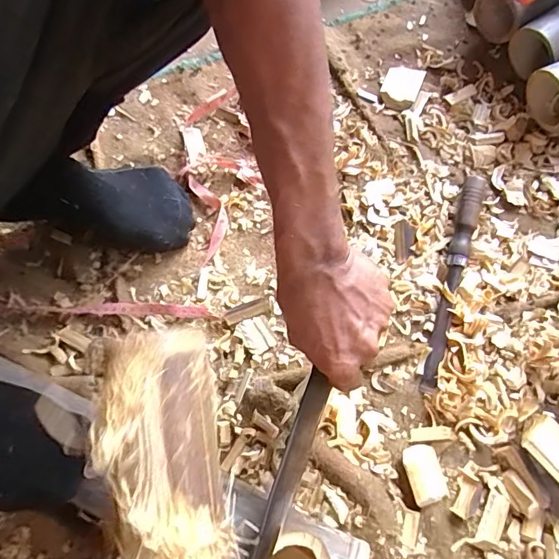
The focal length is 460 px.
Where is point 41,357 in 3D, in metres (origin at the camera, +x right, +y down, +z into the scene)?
(-0.253, 0.080, 0.550)

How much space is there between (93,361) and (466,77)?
562 mm

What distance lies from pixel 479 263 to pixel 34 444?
0.456 meters

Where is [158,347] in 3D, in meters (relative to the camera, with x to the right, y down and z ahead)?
(-0.072, 0.040, 0.299)

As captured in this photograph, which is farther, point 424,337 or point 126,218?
point 126,218

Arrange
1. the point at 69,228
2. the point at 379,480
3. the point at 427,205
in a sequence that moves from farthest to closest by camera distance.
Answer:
the point at 69,228, the point at 427,205, the point at 379,480

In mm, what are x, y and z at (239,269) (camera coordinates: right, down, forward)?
(-42, -15, 539)

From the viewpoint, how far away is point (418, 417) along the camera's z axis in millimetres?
463

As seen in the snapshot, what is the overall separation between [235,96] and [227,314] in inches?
11.41

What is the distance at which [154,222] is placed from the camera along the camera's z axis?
0.536 meters

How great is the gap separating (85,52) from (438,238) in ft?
1.250

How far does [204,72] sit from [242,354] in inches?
15.37

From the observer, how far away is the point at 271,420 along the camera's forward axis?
47.7cm

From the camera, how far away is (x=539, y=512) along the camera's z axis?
41.1 centimetres

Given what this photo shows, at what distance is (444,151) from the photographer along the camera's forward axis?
531mm

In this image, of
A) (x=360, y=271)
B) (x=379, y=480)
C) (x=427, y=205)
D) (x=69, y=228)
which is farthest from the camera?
(x=69, y=228)

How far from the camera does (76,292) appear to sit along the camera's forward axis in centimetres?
56.7

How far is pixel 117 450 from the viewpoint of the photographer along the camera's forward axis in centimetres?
28.6

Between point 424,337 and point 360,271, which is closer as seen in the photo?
point 360,271

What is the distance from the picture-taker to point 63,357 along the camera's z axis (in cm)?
54.8

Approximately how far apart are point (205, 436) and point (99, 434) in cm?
6.1

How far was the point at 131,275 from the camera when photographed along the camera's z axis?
55.7 cm

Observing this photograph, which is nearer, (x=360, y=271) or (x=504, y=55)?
(x=360, y=271)
